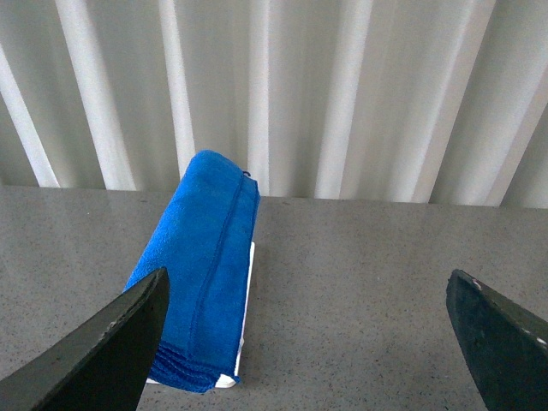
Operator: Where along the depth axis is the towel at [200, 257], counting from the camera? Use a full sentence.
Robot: Along the camera's viewing axis, the towel at [200, 257] is 326 mm out.
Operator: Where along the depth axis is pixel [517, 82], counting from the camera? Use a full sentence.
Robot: Along the camera's viewing axis, pixel [517, 82] is 580 mm out.
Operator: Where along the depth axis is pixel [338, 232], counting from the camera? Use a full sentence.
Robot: Along the camera's viewing axis, pixel [338, 232] is 616 mm out.
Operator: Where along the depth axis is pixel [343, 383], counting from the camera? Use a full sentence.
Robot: Along the camera's viewing axis, pixel [343, 383] is 372 mm out.
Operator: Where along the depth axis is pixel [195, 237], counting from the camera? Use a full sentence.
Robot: Along the camera's viewing axis, pixel [195, 237] is 340 mm out.
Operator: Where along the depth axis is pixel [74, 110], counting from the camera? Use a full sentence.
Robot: Along the camera's viewing axis, pixel [74, 110] is 657 mm out.
